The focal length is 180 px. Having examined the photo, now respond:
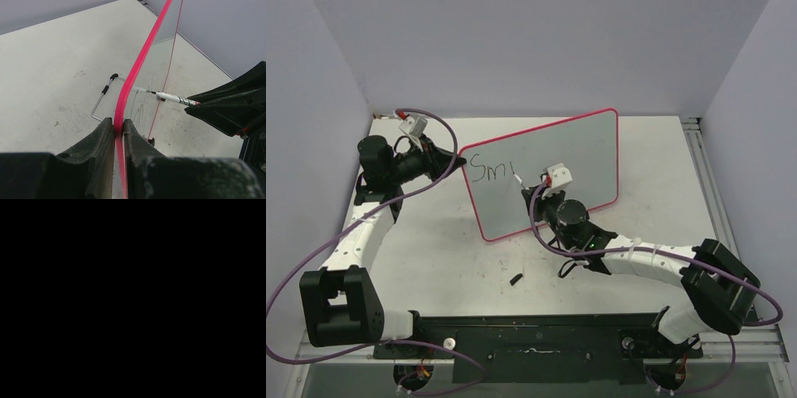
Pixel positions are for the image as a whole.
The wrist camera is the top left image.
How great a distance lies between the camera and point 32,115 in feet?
1.204

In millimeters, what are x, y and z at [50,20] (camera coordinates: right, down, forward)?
(-250, -241, 535)

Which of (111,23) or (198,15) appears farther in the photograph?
(198,15)

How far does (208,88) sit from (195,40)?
0.983 feet

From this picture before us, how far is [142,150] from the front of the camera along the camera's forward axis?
0.269ft

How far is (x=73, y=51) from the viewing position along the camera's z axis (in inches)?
19.90

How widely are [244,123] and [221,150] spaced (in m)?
0.314

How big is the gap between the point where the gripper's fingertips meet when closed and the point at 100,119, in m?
0.286

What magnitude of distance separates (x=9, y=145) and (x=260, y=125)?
416 millimetres

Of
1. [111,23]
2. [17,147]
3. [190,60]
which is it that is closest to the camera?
[17,147]

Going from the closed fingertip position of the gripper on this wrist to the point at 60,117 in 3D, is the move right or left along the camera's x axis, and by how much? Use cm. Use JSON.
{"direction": "left", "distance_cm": 14.7}

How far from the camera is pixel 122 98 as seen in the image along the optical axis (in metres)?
0.128

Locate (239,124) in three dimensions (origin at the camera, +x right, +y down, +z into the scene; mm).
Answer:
(153, 37, 264)

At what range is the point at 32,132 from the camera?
1.146ft

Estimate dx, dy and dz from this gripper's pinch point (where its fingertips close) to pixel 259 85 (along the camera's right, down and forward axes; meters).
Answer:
(0.189, -0.038, 0.108)

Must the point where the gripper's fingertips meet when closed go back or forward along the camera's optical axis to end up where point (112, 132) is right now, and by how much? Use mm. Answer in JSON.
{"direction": "back", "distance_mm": 30}

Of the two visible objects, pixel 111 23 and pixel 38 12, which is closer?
pixel 38 12

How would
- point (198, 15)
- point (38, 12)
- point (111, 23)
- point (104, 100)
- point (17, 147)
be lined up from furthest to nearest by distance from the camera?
1. point (198, 15)
2. point (111, 23)
3. point (38, 12)
4. point (104, 100)
5. point (17, 147)

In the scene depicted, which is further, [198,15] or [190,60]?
[198,15]

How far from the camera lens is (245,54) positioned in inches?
30.25

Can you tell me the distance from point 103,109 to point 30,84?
0.584 feet

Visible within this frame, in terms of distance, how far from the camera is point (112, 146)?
0.365ft

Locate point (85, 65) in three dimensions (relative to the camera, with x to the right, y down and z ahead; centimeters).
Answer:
(-13.4, -9.4, 49.5)

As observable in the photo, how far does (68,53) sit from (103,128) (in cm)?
44.0

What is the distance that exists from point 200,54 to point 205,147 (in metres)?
0.435

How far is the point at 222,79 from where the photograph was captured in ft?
2.446

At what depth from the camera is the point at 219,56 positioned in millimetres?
832
